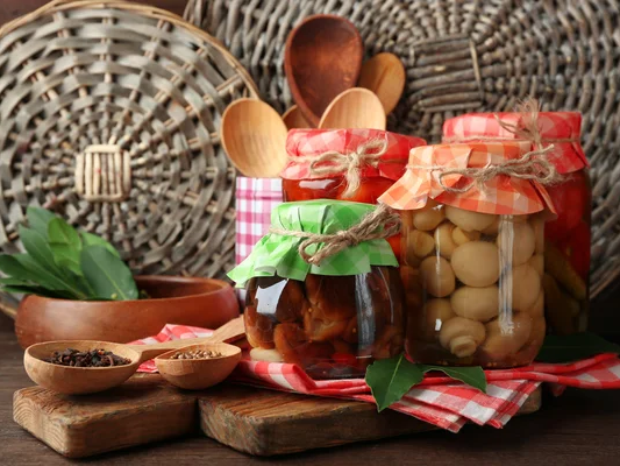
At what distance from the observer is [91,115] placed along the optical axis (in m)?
1.11

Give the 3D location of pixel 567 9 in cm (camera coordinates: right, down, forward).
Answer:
(35, -30, 106)

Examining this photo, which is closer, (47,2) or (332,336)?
(332,336)

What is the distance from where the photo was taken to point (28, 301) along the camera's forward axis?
37.0 inches

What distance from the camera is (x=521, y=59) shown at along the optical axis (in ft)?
3.49

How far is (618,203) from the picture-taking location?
1052 millimetres

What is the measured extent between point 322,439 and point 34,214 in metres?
0.62

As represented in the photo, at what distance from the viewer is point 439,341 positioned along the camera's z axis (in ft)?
2.32

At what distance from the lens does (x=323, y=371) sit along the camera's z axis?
69cm

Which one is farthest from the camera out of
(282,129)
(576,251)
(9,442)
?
(282,129)

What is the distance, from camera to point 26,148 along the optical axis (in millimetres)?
1119

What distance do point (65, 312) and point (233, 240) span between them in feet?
0.97

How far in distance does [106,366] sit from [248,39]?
0.62m

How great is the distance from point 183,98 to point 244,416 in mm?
626

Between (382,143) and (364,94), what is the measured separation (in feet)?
0.70

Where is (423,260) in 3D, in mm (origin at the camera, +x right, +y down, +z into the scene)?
(103, 25, 712)

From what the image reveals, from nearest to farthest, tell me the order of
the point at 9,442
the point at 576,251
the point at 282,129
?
the point at 9,442
the point at 576,251
the point at 282,129

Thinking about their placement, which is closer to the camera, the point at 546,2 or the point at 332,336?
the point at 332,336

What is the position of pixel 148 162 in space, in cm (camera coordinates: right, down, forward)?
(-23, -10, 112)

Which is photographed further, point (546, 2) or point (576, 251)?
point (546, 2)

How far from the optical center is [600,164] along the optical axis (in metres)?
1.06

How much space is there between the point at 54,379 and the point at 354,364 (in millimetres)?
249

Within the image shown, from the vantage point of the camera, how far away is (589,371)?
77 cm
